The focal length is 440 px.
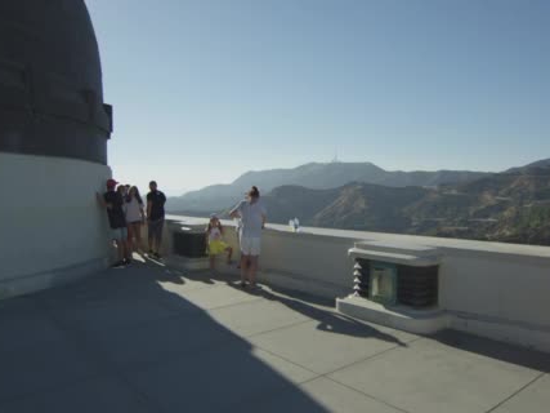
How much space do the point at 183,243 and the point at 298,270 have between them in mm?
3173

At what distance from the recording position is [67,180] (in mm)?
8241

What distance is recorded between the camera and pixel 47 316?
234 inches

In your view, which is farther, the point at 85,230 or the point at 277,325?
the point at 85,230

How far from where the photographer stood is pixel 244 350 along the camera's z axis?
448cm

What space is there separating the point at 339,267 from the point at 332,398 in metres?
3.06

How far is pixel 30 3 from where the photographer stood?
7.65 meters

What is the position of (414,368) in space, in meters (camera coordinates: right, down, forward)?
(1.26, 1.46, 3.91)

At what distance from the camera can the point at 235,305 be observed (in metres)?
6.25

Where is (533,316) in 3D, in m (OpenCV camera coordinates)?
(2.58, 1.10, 4.21)

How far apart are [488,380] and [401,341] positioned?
108 cm

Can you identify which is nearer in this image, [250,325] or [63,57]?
[250,325]

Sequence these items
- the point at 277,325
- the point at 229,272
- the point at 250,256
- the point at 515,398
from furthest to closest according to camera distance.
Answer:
the point at 229,272
the point at 250,256
the point at 277,325
the point at 515,398

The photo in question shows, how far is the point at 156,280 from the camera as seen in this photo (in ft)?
26.6

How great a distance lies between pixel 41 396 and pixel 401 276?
3.61 m

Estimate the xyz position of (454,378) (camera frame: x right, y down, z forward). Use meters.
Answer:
(1.53, 1.47, 3.66)

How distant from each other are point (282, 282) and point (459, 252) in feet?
10.4

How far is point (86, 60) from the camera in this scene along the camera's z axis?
9.12 m

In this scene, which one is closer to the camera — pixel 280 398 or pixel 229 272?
pixel 280 398

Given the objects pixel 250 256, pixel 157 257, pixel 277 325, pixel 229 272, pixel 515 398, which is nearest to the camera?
pixel 515 398

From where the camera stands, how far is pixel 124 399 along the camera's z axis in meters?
3.53

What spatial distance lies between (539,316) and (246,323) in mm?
3199

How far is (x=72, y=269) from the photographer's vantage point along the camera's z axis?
822cm
